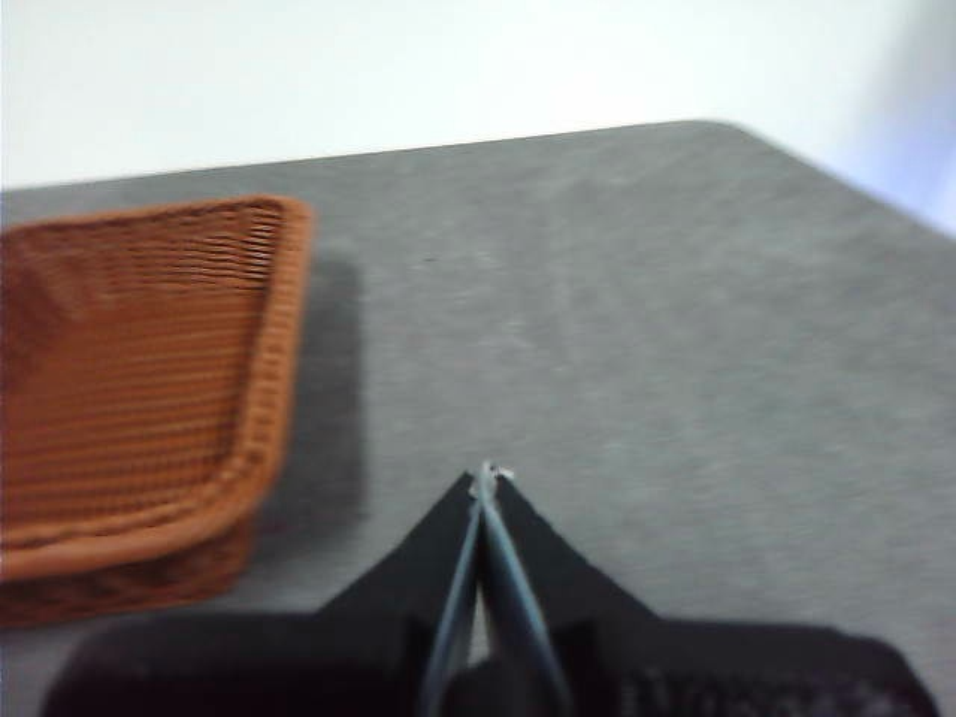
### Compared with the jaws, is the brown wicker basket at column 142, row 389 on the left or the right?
Pretty sure it's left.

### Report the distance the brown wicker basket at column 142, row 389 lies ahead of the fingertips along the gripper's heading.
That'd be 20.6 centimetres.

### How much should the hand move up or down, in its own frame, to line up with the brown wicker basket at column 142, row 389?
The gripper should go 7.0 centimetres down.

